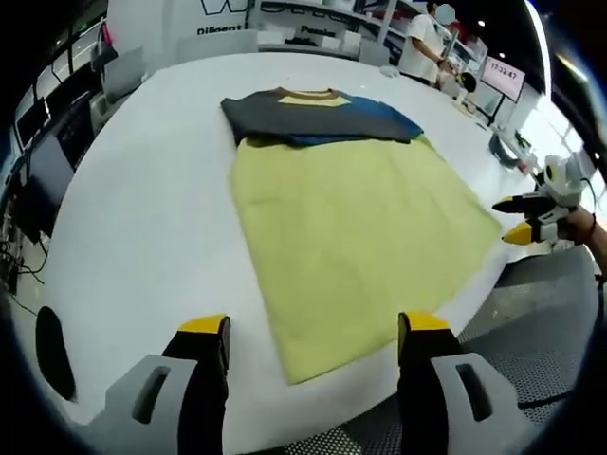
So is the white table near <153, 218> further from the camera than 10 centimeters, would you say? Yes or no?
Yes

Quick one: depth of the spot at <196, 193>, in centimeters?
Somewhere near 17 centimeters.

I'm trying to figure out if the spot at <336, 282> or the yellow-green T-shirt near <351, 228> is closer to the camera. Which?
The spot at <336, 282> is closest.

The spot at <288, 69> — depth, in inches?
Around 19 inches.

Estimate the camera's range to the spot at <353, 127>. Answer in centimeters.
I'd estimate 27 centimeters.

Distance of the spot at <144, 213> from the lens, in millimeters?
Roughly 149 millimeters from the viewpoint.

